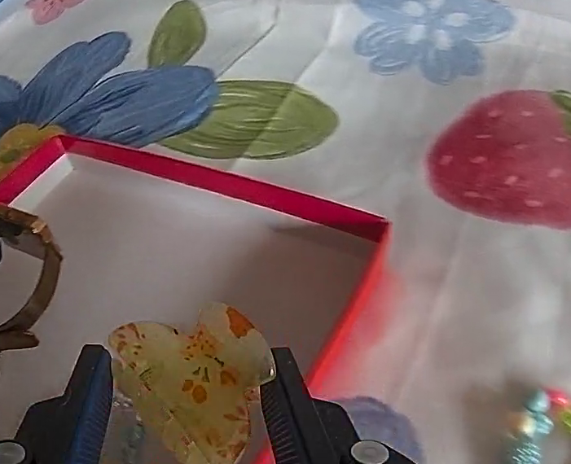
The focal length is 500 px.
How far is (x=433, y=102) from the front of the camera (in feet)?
0.960

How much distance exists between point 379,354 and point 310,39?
0.770 ft

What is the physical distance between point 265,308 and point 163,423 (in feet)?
0.344

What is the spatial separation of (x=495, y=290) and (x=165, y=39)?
302mm

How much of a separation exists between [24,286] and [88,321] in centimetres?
5.0

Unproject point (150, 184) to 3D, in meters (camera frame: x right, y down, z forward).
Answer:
(-0.074, -0.026, 0.268)

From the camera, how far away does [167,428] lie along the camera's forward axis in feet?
0.368

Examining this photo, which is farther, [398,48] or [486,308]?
[398,48]

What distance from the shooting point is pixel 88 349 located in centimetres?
10.9

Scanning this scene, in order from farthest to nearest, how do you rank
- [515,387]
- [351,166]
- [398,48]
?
1. [398,48]
2. [351,166]
3. [515,387]

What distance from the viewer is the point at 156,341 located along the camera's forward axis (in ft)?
0.385

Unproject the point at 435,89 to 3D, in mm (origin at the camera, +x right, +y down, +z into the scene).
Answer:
(98, -89, 300)

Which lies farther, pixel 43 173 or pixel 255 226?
pixel 43 173

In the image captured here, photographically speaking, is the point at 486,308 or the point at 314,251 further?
the point at 314,251

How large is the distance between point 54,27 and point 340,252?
14.54 inches

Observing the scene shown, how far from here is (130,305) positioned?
0.222 meters

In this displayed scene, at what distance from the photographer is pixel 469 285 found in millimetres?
209

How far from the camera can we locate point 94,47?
380 millimetres

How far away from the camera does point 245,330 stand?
0.393ft

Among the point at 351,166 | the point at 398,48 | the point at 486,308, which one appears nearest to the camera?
the point at 486,308

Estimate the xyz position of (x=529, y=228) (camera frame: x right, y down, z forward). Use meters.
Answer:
(0.119, -0.002, 0.221)

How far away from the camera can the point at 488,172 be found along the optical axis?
249mm

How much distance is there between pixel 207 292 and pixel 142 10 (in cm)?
29.0
